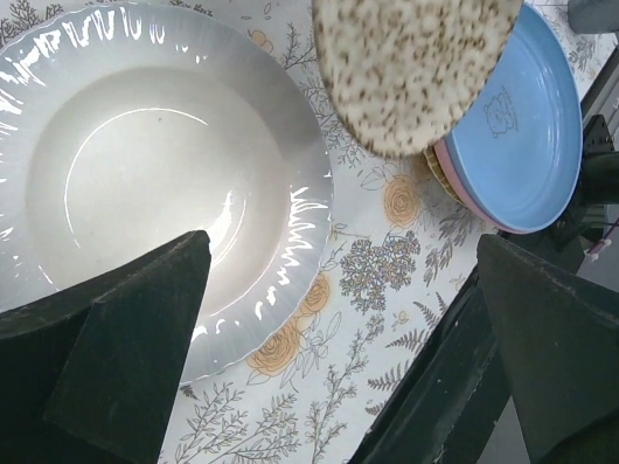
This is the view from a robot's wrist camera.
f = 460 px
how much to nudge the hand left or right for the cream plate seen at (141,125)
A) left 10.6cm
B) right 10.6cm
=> A) left 10.6cm
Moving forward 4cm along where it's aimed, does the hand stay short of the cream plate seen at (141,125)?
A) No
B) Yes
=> B) Yes
